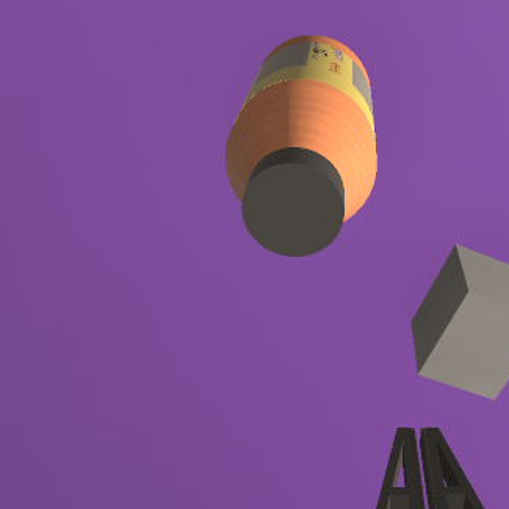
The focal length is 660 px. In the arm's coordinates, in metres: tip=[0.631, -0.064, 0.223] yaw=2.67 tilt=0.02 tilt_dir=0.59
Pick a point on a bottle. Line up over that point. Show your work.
Bottle: at (303, 146)
Going straight down, the gripper lands at: (378, 103)
Offset right in the picture: about -0.027 m
Offset up in the picture: about 0.018 m (measured parallel to the ground, though from here the point appears below the landing spot)
Picture right, in the arm's axes = (cos(yaw), sin(yaw)) = (cos(2.67), sin(2.67)) = (-0.891, 0.454)
Picture up, in the arm's axes = (-sin(yaw), cos(yaw)) = (-0.454, -0.891)
Move = offset right * picture right + offset up * picture up = -0.027 * (-0.891, 0.454) + 0.018 * (-0.454, -0.891) = (0.016, -0.028) m
New position = tip + move = (0.631, -0.064) + (0.016, -0.028) = (0.647, -0.092) m
Distance to move = sqrt(0.016^2 + (-0.028)^2) = 0.032 m
Lined up before moving (within 0.02 m)? 0.032 >= 0.02, so no
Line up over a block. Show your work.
Block: at (476, 323)
Going straight down, the gripper lands at: (378, 103)
Offset right in the picture: about 0.046 m
Offset up in the picture: about -0.089 m
Picture right, in the arm's axes = (cos(yaw), sin(yaw)) = (cos(2.67), sin(2.67)) = (-0.891, 0.454)
Picture up, in the arm's axes = (-sin(yaw), cos(yaw)) = (-0.454, -0.891)
Move = offset right * picture right + offset up * picture up = 0.046 * (-0.891, 0.454) + (-0.089) * (-0.454, -0.891) = (-0.001, 0.100) m
New position = tip + move = (0.631, -0.064) + (-0.001, 0.100) = (0.630, 0.036) m
Distance to move = sqrt((-0.001)^2 + 0.100^2) = 0.100 m
Lined up before moving (within 0.02 m)? 0.100 >= 0.02, so no
